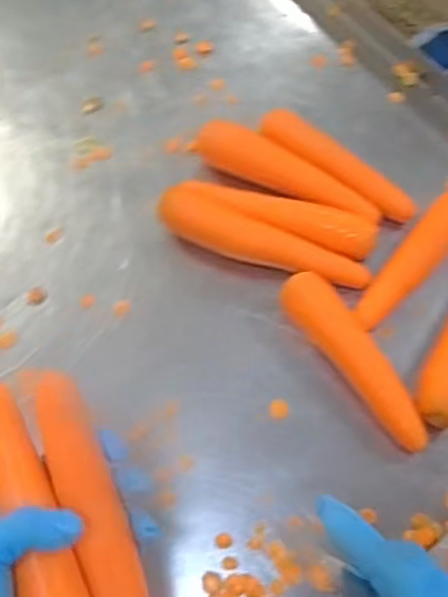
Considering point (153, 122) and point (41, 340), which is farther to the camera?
point (153, 122)

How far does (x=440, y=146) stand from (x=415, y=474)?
1.127 feet

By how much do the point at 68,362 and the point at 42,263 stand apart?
10.7 cm

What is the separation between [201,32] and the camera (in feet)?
2.455

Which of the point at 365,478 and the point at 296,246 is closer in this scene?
the point at 365,478

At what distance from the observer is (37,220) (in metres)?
0.651

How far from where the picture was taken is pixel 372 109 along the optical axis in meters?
0.699

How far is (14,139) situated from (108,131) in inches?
3.82

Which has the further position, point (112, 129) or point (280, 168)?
point (112, 129)

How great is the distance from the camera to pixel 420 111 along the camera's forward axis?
0.687 meters

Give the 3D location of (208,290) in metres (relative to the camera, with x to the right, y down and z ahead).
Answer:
(-0.014, -0.008, 0.603)

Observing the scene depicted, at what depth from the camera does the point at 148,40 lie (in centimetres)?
74.0

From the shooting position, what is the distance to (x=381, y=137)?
2.271 feet

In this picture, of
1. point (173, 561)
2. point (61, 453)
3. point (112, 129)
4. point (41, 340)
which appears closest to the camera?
point (61, 453)

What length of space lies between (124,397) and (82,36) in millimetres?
435

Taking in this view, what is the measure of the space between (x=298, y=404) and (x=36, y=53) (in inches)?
19.52

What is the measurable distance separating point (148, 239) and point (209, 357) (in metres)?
0.137

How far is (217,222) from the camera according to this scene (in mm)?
605

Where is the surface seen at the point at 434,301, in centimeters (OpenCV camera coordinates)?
(19.3, 0.3, 59.0)

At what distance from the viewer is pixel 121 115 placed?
2.285 feet

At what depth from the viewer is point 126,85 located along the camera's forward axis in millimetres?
713

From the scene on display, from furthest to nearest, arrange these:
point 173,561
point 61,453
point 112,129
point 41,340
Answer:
point 112,129 > point 41,340 > point 173,561 > point 61,453

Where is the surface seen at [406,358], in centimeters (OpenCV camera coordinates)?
(16.1, 5.2, 57.5)
